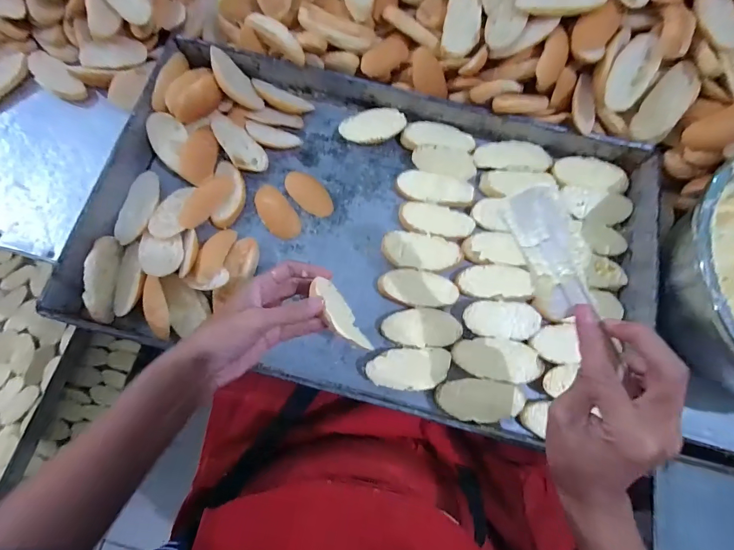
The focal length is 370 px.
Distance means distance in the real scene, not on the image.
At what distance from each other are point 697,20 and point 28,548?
77.3 cm

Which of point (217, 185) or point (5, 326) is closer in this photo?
point (217, 185)

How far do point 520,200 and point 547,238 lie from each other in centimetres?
3.3

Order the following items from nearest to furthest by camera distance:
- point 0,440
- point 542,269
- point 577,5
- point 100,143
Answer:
point 542,269, point 577,5, point 100,143, point 0,440

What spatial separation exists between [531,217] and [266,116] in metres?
0.37

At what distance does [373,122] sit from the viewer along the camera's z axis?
1.562ft

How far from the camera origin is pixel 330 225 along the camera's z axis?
0.46 meters

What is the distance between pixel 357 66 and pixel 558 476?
1.535 feet

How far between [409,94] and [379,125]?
0.05 meters

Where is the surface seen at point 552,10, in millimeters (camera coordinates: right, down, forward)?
(209, -298, 419)

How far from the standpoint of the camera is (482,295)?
0.42 m

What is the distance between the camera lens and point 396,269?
432mm

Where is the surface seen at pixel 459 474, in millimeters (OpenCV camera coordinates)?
(95, 204, 381)

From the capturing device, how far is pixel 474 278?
1.411 feet

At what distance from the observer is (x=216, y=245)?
16.71 inches

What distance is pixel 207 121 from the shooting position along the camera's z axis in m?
0.47

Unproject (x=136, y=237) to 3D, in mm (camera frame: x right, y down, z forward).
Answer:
(-265, -43, 428)

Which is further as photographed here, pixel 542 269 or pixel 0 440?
pixel 0 440

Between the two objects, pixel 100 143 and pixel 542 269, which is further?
pixel 100 143

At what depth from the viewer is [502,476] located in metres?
0.40

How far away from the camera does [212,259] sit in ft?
1.35

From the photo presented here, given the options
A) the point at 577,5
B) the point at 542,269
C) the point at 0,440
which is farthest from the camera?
the point at 0,440

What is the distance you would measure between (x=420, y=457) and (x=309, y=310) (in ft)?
0.66
